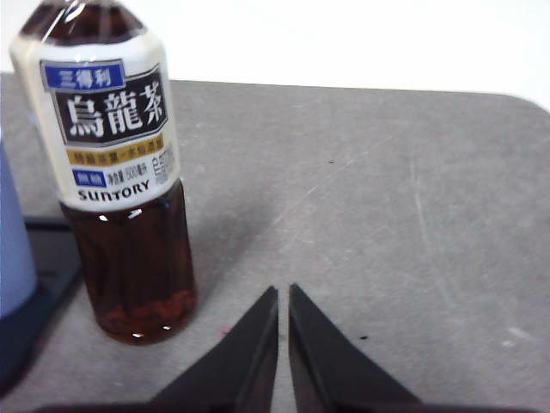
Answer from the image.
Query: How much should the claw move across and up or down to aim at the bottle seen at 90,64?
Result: 0.073 m to the left / 0.068 m up
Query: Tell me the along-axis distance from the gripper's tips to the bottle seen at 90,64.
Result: roughly 0.053 m
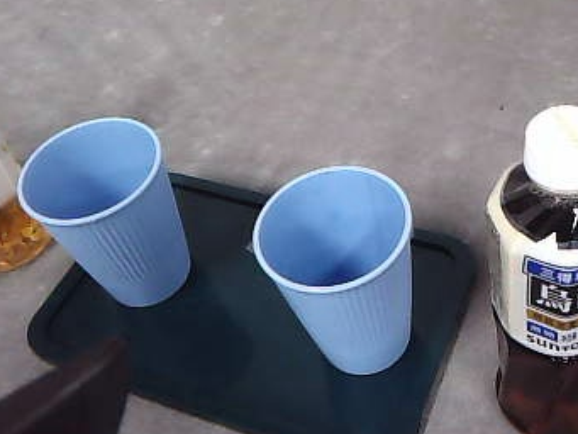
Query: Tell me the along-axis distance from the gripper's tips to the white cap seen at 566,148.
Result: roughly 0.158 m
